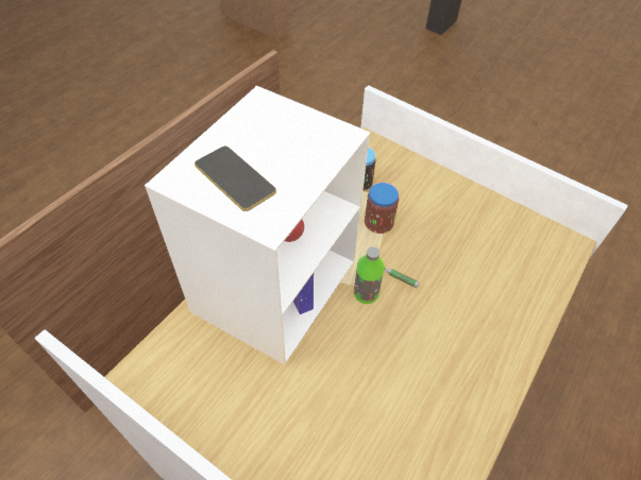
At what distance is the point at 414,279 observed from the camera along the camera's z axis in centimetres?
130.1

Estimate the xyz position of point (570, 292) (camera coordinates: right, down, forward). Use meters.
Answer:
(0.642, 0.136, 1.305)

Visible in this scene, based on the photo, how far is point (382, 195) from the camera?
132.5 cm

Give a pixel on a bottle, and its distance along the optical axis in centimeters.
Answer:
(369,276), 117.9 centimeters

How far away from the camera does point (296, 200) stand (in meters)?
0.894

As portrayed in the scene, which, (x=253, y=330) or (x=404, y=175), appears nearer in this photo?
(x=253, y=330)

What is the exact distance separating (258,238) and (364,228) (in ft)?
2.016

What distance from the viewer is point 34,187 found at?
2.434 meters

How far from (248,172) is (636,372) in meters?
1.784

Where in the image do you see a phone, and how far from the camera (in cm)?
(235,178), 90.9 cm

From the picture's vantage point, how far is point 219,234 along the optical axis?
35.03 inches

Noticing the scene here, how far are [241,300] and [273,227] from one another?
0.244 meters

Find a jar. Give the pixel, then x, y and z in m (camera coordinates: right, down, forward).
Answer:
(381, 207), at (0.154, -0.083, 1.322)

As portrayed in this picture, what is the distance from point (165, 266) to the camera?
5.849 feet

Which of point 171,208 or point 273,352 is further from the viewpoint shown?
point 273,352

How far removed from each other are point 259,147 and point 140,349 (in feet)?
1.827

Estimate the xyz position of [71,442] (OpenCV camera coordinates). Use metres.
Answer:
(-0.809, 0.660, 1.768)

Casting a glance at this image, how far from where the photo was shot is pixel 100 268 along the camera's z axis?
1524 millimetres

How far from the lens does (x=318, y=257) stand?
1087 mm

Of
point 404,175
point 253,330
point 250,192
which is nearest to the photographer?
point 250,192
